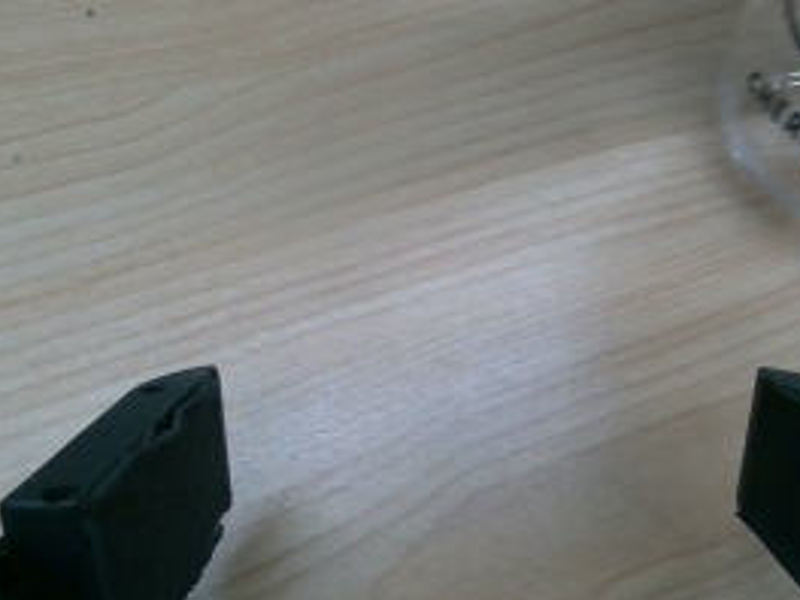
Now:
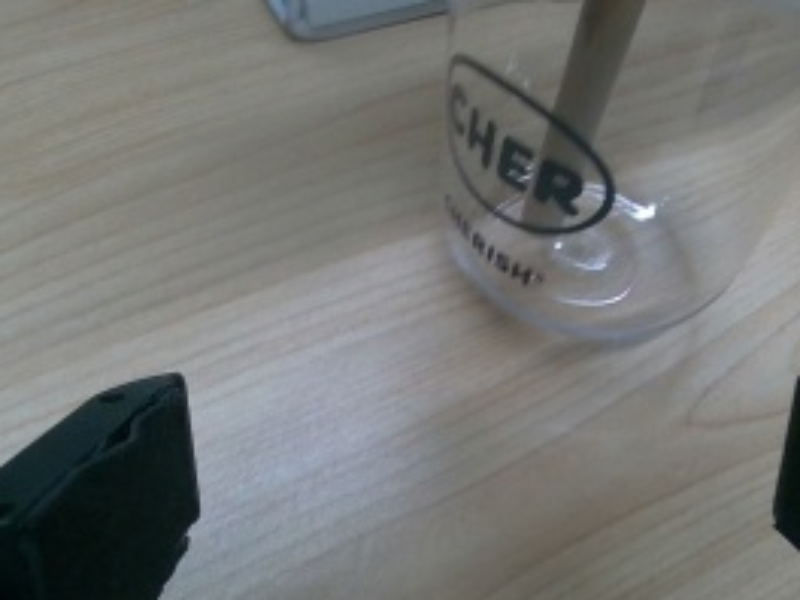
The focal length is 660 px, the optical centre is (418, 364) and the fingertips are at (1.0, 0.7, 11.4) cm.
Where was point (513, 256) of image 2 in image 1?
out of view
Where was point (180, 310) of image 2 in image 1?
[430, 190]
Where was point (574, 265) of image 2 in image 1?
out of view
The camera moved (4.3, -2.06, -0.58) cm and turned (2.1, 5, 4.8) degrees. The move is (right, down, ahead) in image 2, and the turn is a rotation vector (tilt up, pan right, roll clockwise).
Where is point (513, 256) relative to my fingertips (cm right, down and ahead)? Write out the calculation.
Match in image 1: out of view, so can't triangulate
Depth by eye ≈ 13.9 cm
Right of the camera = (x - centre x) × depth / focal length = (513 - 418) × 13.9 / 660 = 2.0 cm
Down from the camera = (y - centre y) × depth / focal length = (256 - 364) × 13.9 / 660 = -2.3 cm
From the fingertips = (right, down, depth) - fingertips = (2.0, -2.3, 13.9) - (1.0, 0.7, 11.4) = (1.0, -3.0, 2.5) cm
Is that point where the fingertips would close? no
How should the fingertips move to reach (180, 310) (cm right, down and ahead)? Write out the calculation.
Match in image 1: (430, 190)
Lens distortion: small
With the camera's turn undone = (430, 190) rotated by (-2.1, -5, -4.8) degrees = (359, 217)
Parallax in x = 359 - 180 = 179 px
Pixels from centre = 359 - 418 = -59 px
Depth = (focal length × move right - pixels from centre × move ahead) / parallax = (660 × 4.3 - (-59) × (-0.58)) / 179 = (2838 - 34.22) / 179 = 2803.78 / 179 = 15.7 cm
Right of the camera = (x - centre x) × depth / focal length = (180 - 418) × 15.7 / 660 = -5.7 cm
Down from the camera = (y - centre y) × depth / focal length = (310 - 364) × 15.7 / 660 = -1.3 cm
From the fingertips = (right, down, depth) - fingertips = (-5.7, -1.3, 15.7) - (1.0, 0.7, 11.4) = (-6.7, -2.0, 4.3) cm
Is that point where the fingertips would close? no
